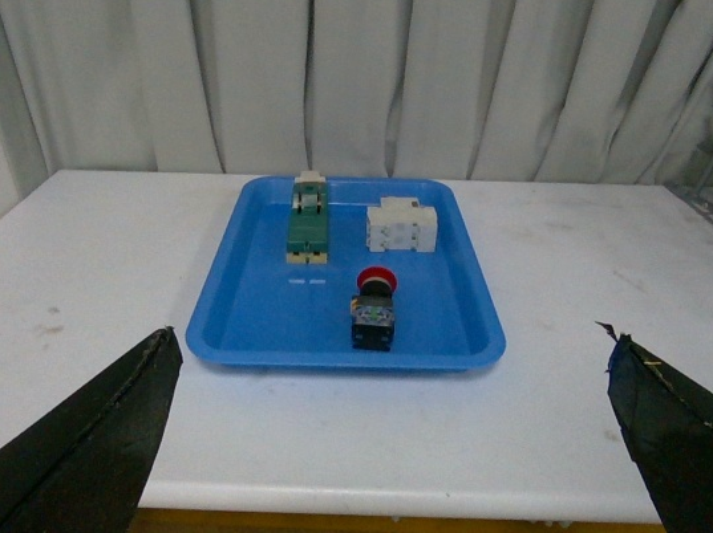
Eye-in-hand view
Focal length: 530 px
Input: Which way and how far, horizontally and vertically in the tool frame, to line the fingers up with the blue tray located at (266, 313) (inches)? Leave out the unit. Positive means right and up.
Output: (-3.0, -10.1)
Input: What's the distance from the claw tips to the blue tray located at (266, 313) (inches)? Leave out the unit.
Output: 16.2
